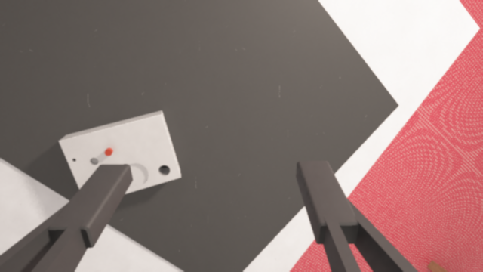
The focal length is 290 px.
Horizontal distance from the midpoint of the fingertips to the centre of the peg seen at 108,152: 11.8 cm
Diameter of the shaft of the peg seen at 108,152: 0.9 cm
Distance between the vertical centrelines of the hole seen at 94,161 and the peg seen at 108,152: 2.2 cm
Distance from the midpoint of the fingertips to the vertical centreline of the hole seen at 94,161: 14.0 cm
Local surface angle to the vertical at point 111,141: 90 deg
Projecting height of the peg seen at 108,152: 0.7 cm
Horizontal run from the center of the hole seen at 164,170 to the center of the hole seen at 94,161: 8.5 cm
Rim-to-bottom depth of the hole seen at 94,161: 0.8 cm
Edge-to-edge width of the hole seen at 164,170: 1.5 cm
